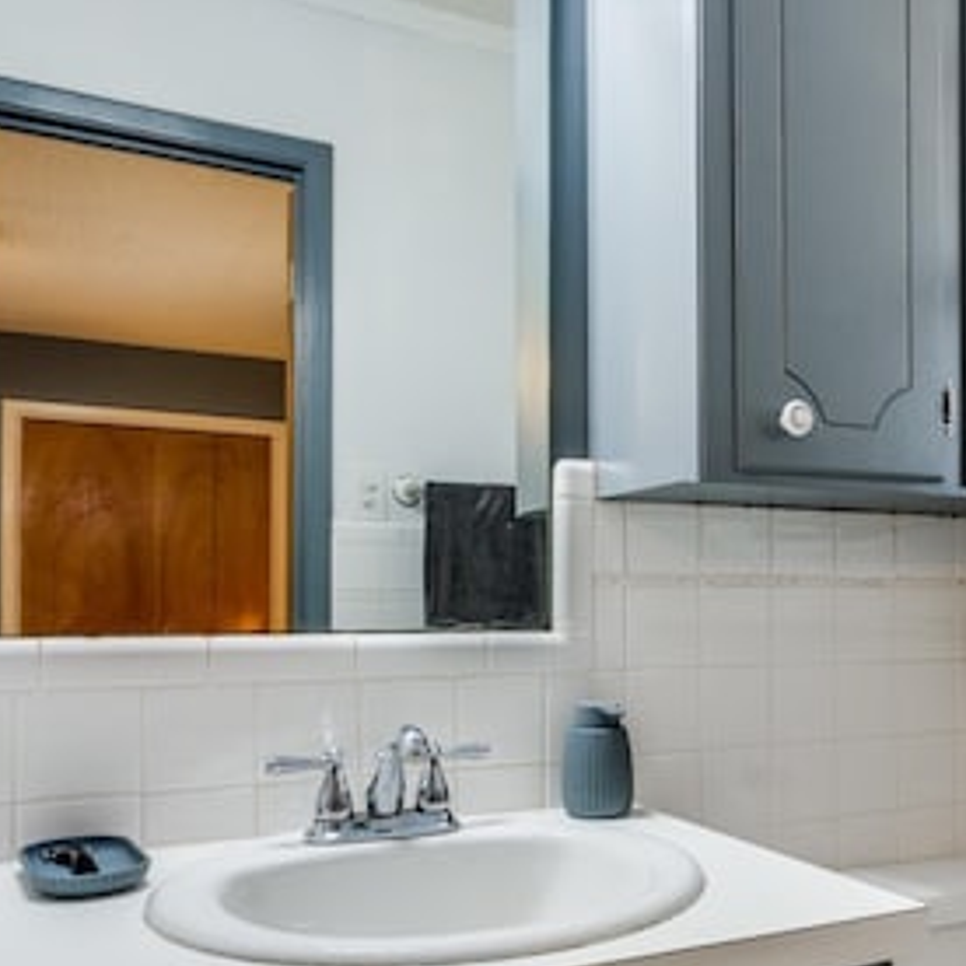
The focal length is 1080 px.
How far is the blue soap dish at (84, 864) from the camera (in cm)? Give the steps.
Edge pixels: (19, 872), (150, 862)
Real size ≈ 12.3 cm
Size in the image = √((150 - 19)² + (872 - 862)²) = 131 px
Distance from the camera = focal length · real size / size in the image = 1080 · 12.3 / 131 = 101.4 cm
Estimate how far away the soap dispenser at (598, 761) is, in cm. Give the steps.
Edge pixels: (596, 702), (596, 820)
Real size ≈ 14.4 cm
Size in the image = 820 - 702 = 118 px
Distance from the camera = focal length · real size / size in the image = 1080 · 14.4 / 118 = 131.8 cm
